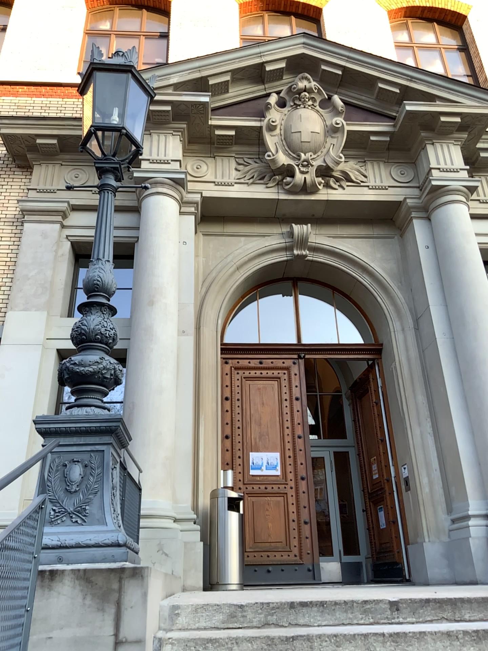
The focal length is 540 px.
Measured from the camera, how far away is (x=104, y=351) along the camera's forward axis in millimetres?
3299

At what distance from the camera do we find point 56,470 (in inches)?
105

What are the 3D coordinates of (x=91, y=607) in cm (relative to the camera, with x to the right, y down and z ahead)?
(-67, 128, 238)

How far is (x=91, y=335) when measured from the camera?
3.32 m

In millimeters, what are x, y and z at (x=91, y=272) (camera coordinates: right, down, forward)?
(-983, -303, 3504)

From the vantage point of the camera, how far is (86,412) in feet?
9.86

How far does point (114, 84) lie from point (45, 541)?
11.0 ft

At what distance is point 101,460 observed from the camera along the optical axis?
116 inches

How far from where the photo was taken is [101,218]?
3729 mm

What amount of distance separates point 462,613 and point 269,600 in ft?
3.54

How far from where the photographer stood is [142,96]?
4566 mm

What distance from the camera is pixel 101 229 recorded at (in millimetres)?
3711

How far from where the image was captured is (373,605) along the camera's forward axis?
3.02m

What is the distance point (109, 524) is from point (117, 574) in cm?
33

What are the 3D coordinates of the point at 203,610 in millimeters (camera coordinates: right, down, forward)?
(-216, 1587, 2938)
